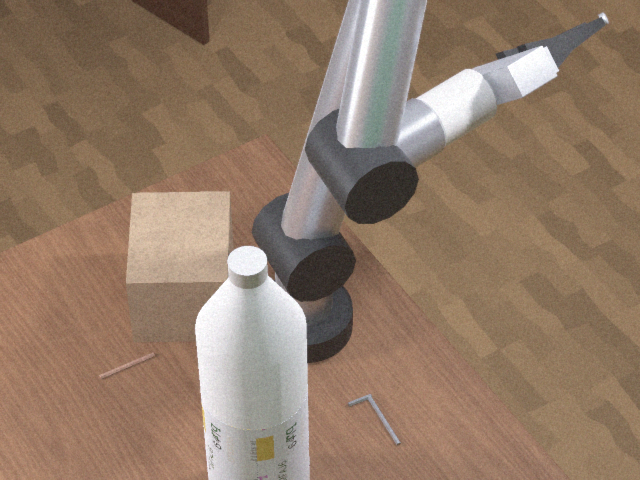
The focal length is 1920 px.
How far into the scene is the hex key at 379,414, counting from the camera in metres?
Answer: It's roughly 1.74 metres from the lens.
Give the 3D distance separating the hex key at 379,414 and the box at 175,260. (in metres)
Answer: About 0.23 metres, straight-line.
Estimate the distance that separates the bottle at 253,376 and pixel 253,268. (in metres)
Answer: roughly 0.09 metres
How far away from the viewer does pixel 94,162 sit in metres?
Answer: 3.09 metres.
Which would the camera see as farther away: the bottle at 253,376 or pixel 564,82?
Answer: Pixel 564,82 is deeper.
pixel 298,129 further from lens than pixel 329,251
Reply YES or NO.
Answer: YES
Would you say the box at 175,260 lies more than 3 metres from where the camera is? Reply YES or NO.
Answer: NO
